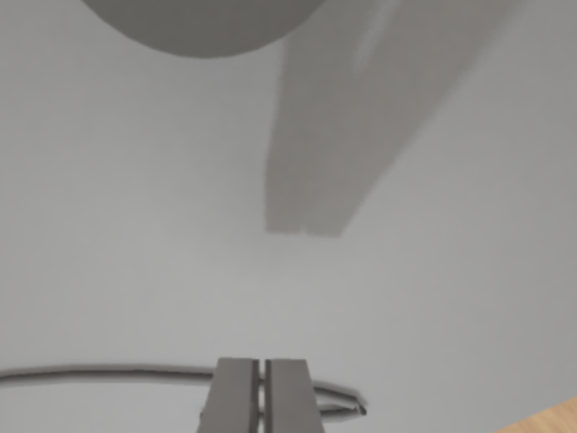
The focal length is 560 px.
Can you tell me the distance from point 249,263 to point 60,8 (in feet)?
0.250

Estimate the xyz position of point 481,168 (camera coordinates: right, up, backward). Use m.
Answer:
(0.046, 0.011, -0.136)

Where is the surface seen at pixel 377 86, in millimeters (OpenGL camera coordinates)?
(20, 29, -127)

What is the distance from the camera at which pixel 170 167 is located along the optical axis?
0.137 m

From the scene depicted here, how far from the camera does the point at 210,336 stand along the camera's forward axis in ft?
0.540

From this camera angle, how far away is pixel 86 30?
12.2cm

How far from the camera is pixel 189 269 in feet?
0.501

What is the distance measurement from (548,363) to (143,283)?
0.121 meters

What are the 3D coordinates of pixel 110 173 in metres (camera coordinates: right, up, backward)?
(-0.045, 0.011, -0.139)

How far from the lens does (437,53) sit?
0.123 m

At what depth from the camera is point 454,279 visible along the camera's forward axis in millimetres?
152

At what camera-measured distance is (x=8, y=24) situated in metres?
0.121

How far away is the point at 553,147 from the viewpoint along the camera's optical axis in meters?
0.133

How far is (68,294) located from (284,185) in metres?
0.073

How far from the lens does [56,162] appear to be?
13.7 cm
